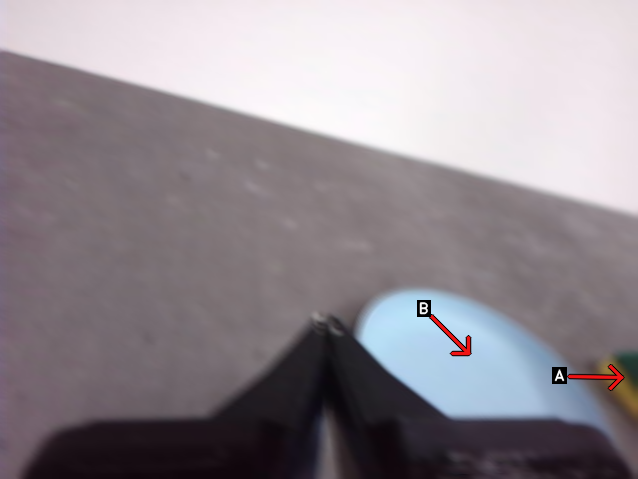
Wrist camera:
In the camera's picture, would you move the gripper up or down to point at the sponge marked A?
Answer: down
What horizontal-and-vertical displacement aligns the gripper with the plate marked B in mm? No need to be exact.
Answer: right by 122 mm, down by 157 mm
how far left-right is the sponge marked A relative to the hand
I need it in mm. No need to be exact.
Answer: right by 263 mm
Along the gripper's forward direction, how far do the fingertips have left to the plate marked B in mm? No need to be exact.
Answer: 218 mm
